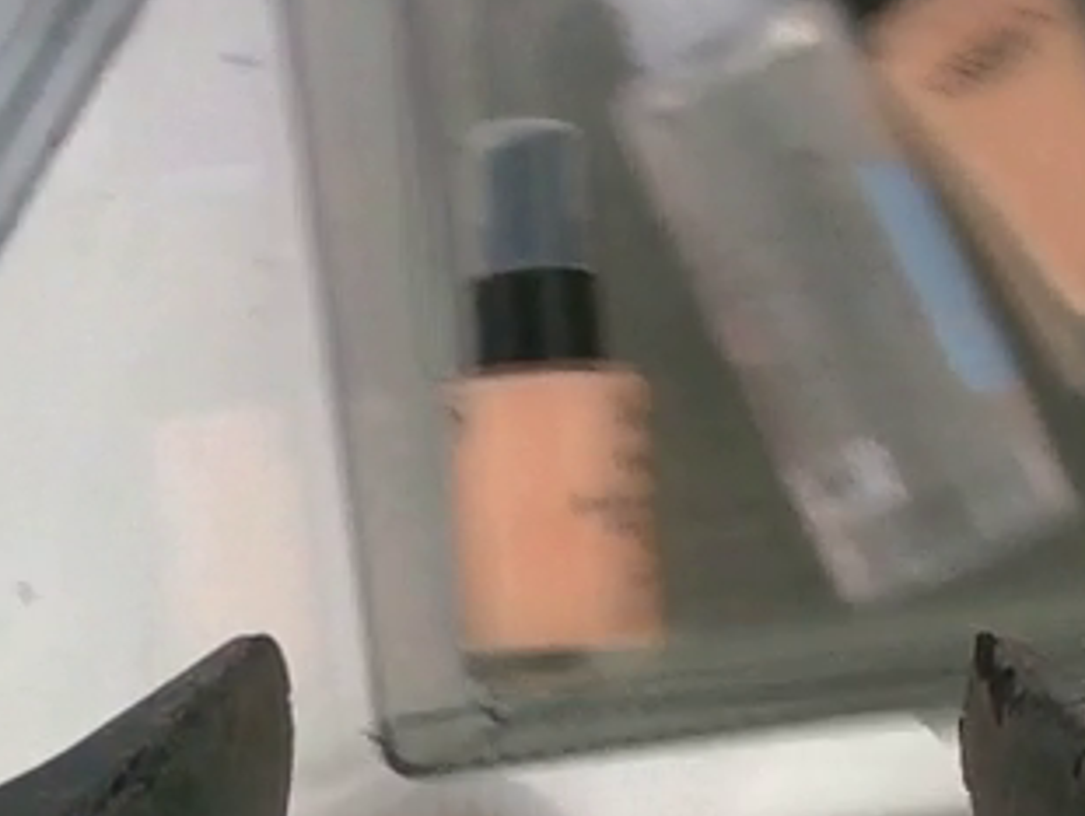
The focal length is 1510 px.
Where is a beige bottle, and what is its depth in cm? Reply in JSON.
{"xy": [544, 404], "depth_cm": 24.5}
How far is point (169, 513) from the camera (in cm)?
42.0
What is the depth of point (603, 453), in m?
0.245
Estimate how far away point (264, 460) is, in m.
0.414
